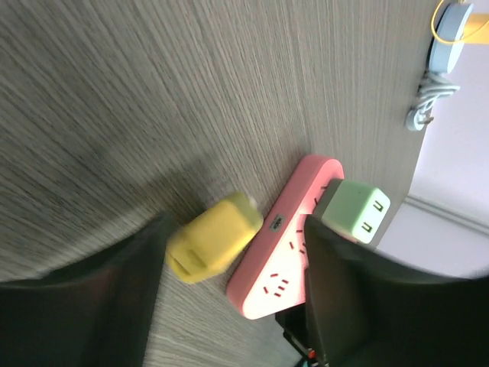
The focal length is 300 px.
Of the yellow plug located at x=209, y=246 or the socket located at x=294, y=245, which one would someone be wrong to call the one on the left in this photo?
The socket
If the camera image were flipped horizontally, on which side of the yellow plug located at x=209, y=246 would the socket located at x=294, y=245 appear, right or left?
Left
Which statement about distance from the camera is false: the yellow plug located at x=209, y=246 is nearer or the socket located at x=294, y=245 is nearer?
The socket is nearer
